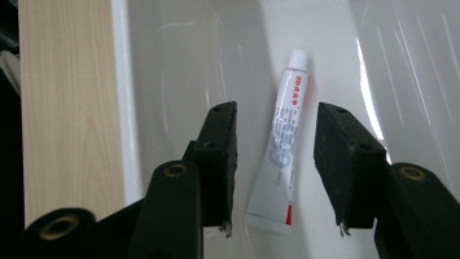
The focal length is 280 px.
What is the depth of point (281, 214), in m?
0.21
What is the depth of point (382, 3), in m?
0.23
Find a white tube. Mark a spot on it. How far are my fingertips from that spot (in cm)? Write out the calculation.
Where the fingertips would meet: pixel (270, 119), depth ≈ 11.2 cm
White tube: pixel (270, 202), depth ≈ 21.1 cm
Forward = object depth − fingertip depth = 21.1 − 11.2 = 9.9 cm
Right of the fingertips ≈ 0.7 cm
Down from the fingertips ≈ 6.8 cm
Straight-line distance = √(forward² + right² + down²) = √(9.9² + 0.7² + 6.8²) = 12.0 cm
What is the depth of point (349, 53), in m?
0.23
